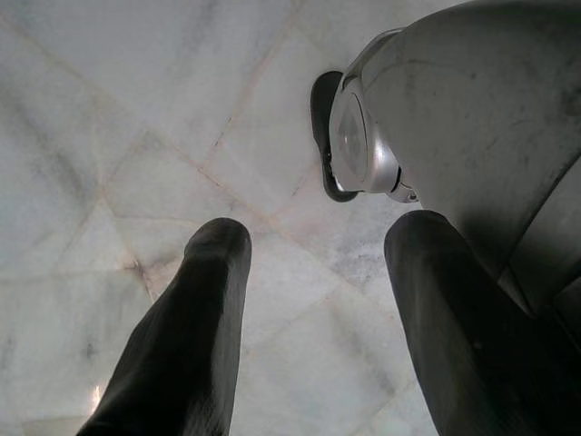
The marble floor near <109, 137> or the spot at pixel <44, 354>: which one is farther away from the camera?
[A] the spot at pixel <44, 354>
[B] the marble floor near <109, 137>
[A] the spot at pixel <44, 354>

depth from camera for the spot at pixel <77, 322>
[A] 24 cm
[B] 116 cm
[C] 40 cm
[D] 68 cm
[D] 68 cm

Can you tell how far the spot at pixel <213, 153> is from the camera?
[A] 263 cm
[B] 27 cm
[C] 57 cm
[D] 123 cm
[C] 57 cm

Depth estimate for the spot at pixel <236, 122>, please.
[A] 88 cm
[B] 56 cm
[B] 56 cm

